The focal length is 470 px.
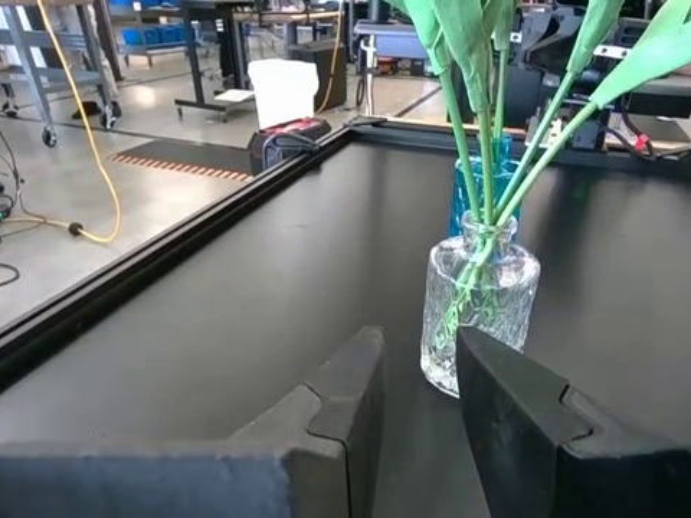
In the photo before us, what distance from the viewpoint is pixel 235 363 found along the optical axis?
1.035 feet

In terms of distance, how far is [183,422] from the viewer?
0.27 m

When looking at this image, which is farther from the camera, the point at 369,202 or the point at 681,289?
the point at 369,202

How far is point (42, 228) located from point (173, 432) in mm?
2726

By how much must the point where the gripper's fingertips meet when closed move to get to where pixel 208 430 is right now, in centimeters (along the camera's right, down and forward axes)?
(-9.6, 7.7, 16.0)

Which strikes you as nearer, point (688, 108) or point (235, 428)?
point (235, 428)

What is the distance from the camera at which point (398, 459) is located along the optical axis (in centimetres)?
24.6

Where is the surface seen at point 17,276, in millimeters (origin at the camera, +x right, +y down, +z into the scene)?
(-1414, 79, 2112)

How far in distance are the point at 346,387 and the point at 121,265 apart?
1.248 feet

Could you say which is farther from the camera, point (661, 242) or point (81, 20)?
point (81, 20)

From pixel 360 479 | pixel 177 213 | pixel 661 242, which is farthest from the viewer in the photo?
pixel 177 213

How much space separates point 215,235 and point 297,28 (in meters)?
4.55

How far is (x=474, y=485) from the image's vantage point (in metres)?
0.23

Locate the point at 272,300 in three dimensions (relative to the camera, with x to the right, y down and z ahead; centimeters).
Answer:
(-5.7, 3.3, 37.9)

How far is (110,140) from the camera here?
369.5 centimetres

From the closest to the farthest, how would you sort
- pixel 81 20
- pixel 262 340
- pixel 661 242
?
pixel 262 340 → pixel 661 242 → pixel 81 20

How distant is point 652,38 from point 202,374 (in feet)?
1.01

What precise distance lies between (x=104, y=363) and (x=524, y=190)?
285 millimetres

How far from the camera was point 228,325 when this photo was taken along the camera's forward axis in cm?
35.2

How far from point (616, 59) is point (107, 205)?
108.64 inches

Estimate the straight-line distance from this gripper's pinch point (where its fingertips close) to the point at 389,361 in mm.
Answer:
211

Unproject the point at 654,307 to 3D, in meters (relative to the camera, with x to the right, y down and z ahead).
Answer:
(0.249, 0.039, 0.356)

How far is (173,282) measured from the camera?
0.41 meters

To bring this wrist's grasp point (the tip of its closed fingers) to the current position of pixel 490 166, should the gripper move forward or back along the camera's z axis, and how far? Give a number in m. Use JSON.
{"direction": "forward", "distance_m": 0.111}

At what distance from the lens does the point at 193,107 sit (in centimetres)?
438.3

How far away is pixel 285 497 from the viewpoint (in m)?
0.04

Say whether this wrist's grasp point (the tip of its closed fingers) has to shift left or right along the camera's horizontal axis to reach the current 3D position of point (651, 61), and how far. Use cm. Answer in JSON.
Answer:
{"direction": "right", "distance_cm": 11.7}
